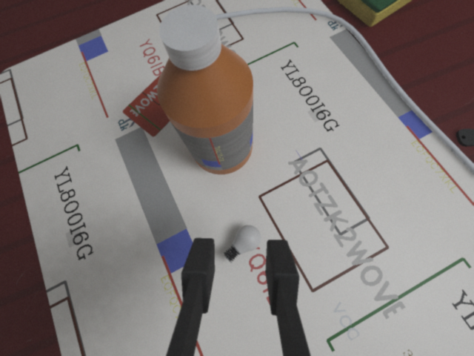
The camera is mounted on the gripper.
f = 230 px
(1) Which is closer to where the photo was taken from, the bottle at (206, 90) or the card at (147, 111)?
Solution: the bottle
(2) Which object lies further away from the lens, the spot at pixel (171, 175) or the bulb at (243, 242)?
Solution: the spot at pixel (171, 175)
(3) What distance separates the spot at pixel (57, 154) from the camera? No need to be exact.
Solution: about 26 cm
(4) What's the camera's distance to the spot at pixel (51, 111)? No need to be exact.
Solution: about 28 cm
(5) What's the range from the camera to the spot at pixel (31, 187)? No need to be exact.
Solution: about 25 cm
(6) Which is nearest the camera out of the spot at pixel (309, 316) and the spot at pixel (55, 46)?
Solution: the spot at pixel (309, 316)
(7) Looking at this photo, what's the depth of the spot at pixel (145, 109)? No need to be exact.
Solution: about 27 cm
